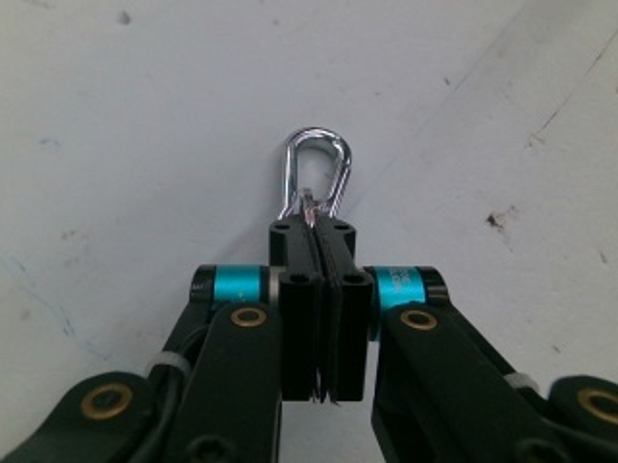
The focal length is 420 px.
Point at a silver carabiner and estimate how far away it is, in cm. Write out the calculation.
Position in the image: (317, 139)
Opposite edges: (285, 173), (346, 179)
Size in the image = √((346 − 285)² + (179 − 173)²) = 61 px
Real size ≈ 2.1 cm
Distance from the camera = focal length × real size / size in the image = 420 × 2.1 / 61 = 14.5 cm
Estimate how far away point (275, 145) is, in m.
0.15
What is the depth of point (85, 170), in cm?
13.9
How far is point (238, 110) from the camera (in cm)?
15.1
